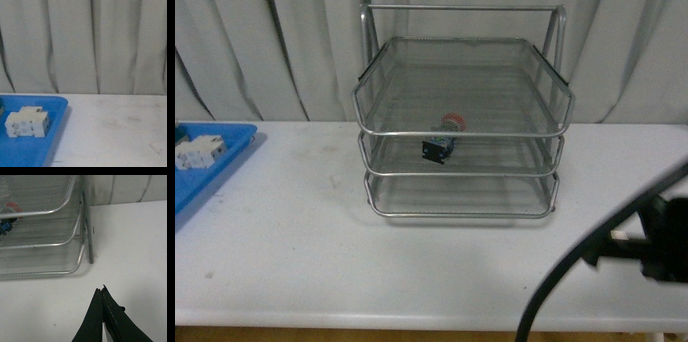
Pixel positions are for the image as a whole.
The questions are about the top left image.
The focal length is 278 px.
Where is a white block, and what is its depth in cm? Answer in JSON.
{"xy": [26, 123], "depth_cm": 56.5}
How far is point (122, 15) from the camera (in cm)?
62.7
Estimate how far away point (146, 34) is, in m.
0.643
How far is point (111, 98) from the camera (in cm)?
74.4
